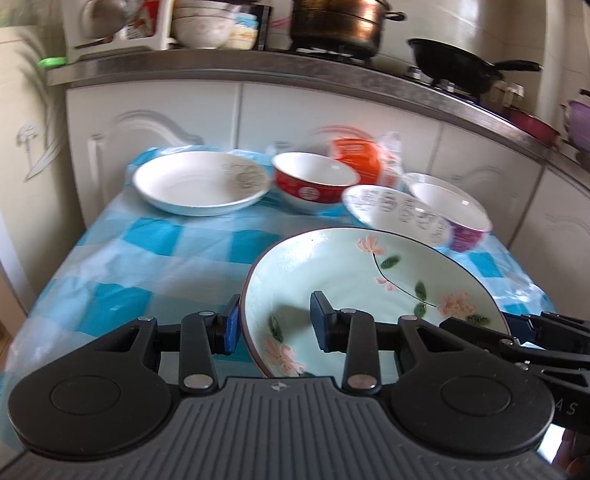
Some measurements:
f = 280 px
| the point at (290, 350) distance from lens (centimetres) | 13.7 |
| the point at (480, 250)/the point at (386, 114) farther from lens | point at (386, 114) |
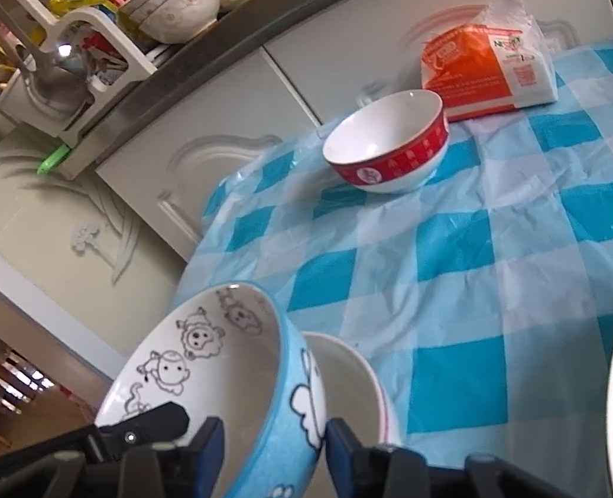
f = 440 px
| the point at (375, 185) distance from lens (centimetres) | 35.2 |
| the point at (50, 331)/the point at (239, 201) farther from lens | point at (50, 331) |
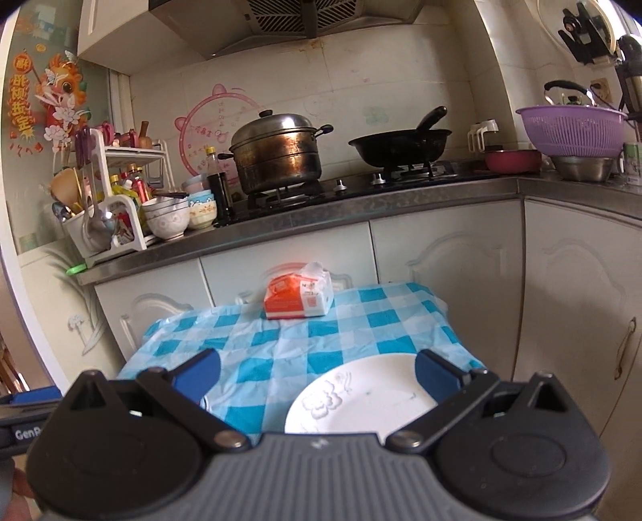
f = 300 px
| the point at (298, 295) distance from lens (centimetres) | 58.3 |
| the point at (118, 116)/the point at (254, 271) farther from lens | point at (118, 116) |
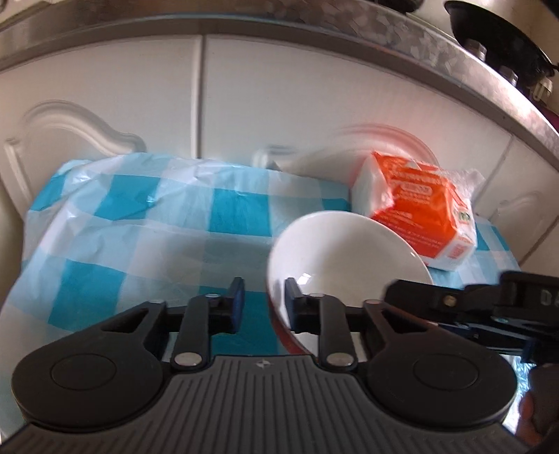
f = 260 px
| the point at (285, 125) distance from lens (centimetres) | 24.9 |
| the point at (316, 43)/the point at (130, 100) farther from lens | point at (130, 100) |
